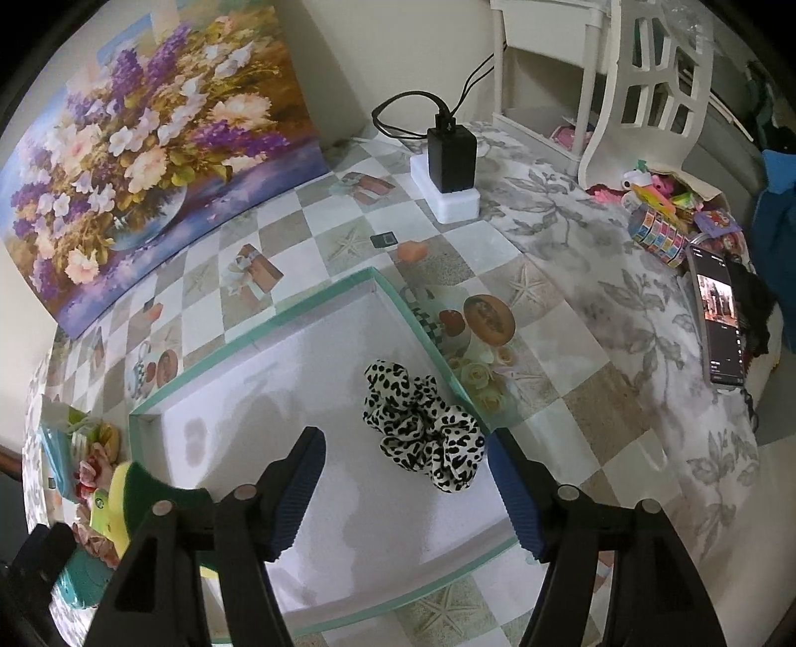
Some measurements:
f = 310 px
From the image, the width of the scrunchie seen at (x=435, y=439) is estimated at 5.1 cm.
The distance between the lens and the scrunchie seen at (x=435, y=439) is 18.5 cm.
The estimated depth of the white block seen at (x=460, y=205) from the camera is 29.2 cm.
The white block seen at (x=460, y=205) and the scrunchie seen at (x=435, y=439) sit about 23.7 cm from each other.
